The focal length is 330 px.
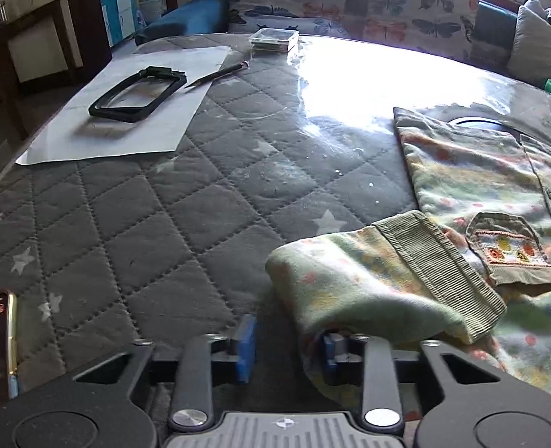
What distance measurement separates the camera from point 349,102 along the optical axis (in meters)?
0.348

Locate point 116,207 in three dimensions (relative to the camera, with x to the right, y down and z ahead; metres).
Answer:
(-0.127, -0.014, 0.243)

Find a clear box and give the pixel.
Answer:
(275, 39)

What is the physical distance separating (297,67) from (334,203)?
10.44 inches

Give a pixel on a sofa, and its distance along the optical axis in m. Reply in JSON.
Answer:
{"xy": [356, 15], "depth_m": 1.506}

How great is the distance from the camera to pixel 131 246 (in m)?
0.216

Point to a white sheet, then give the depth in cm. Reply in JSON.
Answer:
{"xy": [129, 126], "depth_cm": 32.3}

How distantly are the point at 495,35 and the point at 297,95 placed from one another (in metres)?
1.900

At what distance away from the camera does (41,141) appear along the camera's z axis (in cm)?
32.2

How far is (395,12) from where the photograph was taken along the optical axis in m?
1.402

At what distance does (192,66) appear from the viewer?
0.425 meters

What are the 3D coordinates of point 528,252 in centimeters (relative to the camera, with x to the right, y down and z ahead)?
(19.7, 1.9, 20.2)

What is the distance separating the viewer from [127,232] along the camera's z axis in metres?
0.225

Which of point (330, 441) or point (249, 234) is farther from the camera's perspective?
point (249, 234)

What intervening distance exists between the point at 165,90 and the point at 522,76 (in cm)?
197.8

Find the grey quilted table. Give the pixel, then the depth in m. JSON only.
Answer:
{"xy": [178, 215], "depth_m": 0.234}

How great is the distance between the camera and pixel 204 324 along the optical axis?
0.179 m

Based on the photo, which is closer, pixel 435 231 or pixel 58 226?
pixel 435 231

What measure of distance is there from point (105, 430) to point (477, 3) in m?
2.090

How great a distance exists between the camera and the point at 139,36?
111.5 centimetres

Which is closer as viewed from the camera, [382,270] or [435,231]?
[382,270]
